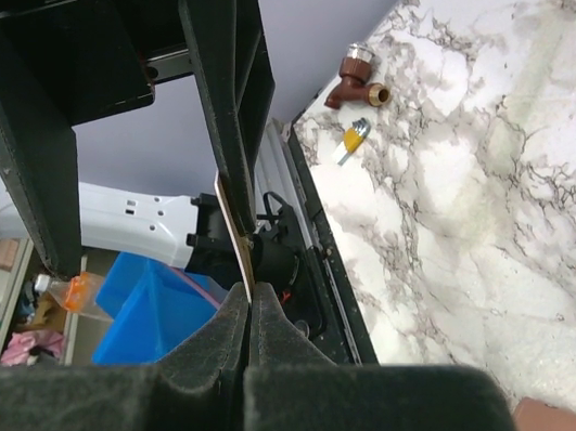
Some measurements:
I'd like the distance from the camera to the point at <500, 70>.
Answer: Around 402 mm.
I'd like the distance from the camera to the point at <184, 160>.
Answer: Around 739 mm.
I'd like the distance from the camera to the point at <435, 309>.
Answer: Around 364 mm.
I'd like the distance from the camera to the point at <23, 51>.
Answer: Around 152 mm.
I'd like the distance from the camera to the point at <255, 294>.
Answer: Around 127 mm.
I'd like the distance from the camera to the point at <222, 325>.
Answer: Around 99 mm.
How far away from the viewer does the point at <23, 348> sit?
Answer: Around 1796 mm.
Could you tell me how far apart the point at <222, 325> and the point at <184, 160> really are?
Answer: Around 671 mm.
